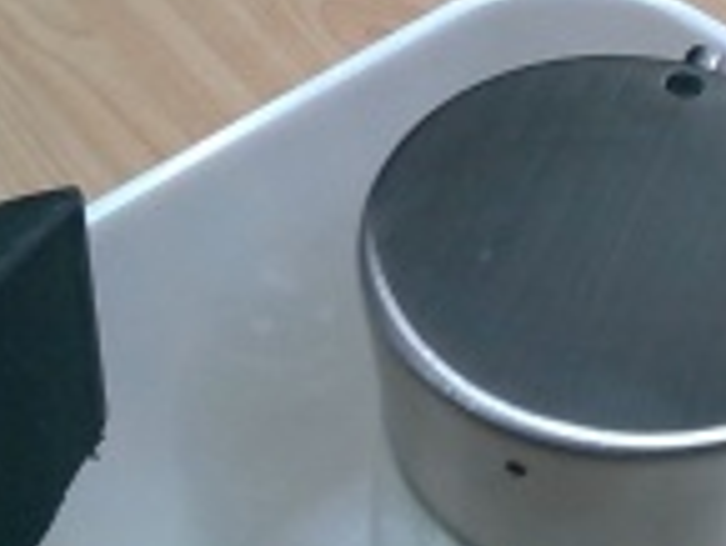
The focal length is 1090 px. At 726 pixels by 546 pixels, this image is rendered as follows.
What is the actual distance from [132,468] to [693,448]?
9.8 cm

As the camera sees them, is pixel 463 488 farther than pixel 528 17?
No

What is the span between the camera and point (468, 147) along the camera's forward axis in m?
0.111

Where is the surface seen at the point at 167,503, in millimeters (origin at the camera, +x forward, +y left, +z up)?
(173, 29, -35)

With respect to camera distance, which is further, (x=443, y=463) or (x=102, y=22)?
(x=102, y=22)

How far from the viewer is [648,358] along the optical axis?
0.091m

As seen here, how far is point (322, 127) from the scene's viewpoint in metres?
0.149

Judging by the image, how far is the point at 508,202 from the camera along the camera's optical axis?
0.343 ft

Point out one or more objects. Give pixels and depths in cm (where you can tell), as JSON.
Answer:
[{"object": "white tray", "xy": [232, 142], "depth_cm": 14.3}, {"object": "glass jar", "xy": [618, 353]}]

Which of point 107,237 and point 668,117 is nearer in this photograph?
point 668,117

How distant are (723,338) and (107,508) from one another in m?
0.104

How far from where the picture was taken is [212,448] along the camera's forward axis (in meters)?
0.173

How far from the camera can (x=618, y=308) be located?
0.312 feet

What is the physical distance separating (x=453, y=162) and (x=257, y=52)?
199 millimetres

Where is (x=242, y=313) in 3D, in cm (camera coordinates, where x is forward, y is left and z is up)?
(15.9, 1.7, -0.5)

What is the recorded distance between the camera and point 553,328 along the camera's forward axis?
0.095 metres

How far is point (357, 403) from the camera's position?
0.189 metres
